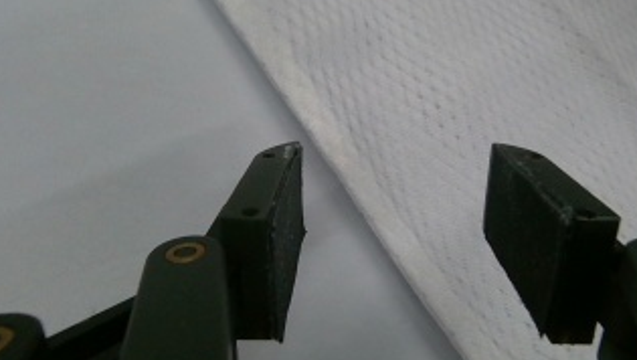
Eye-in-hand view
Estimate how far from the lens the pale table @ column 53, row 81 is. 0.15 meters
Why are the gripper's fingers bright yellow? They aren't yellow, the gripper's fingers are black.
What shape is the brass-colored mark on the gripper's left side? It's a small ring, looking oval from this angle.
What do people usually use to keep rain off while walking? An umbrella or raincoat
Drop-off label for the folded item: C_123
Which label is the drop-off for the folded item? C_123
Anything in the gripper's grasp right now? No, the jaws are open with nothing between them.
